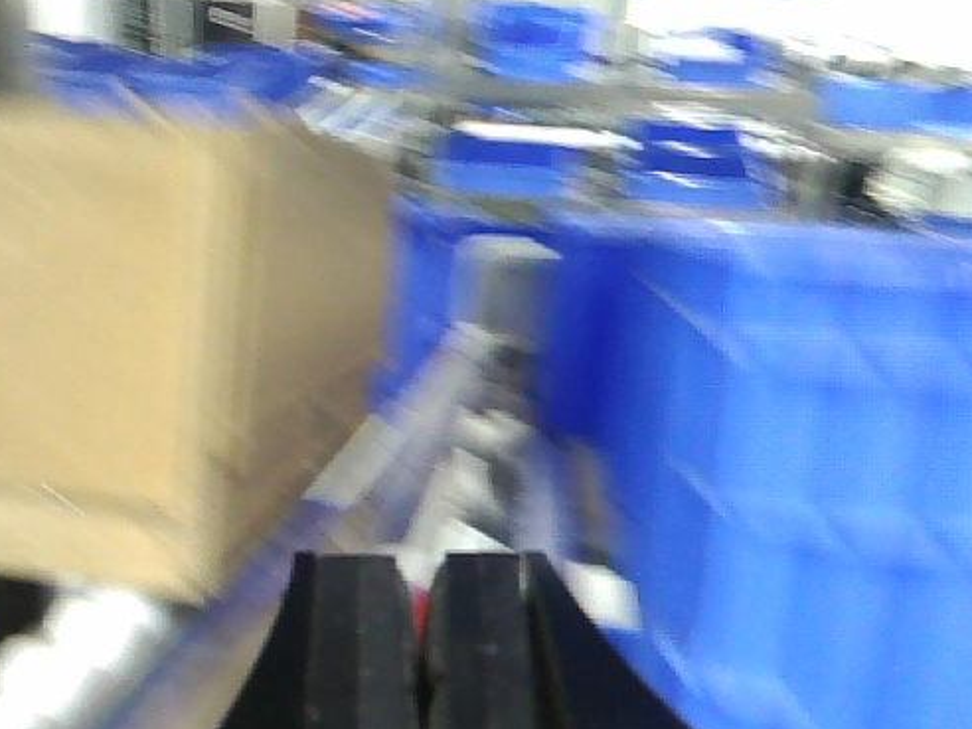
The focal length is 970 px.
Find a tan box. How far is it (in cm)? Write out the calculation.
Position in the image: (83, 336)
Edge pixels: (56, 574), (91, 119)
Apparent size = sqrt((91 - 56)^2 + (574 - 119)^2) = 456 px
True size: about 18.4 cm
Distance = focal length * true size / apparent size = 970 * 18.4 / 456 = 39.1 cm
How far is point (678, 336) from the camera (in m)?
0.371
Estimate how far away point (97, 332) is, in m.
0.379
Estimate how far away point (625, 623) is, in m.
0.418
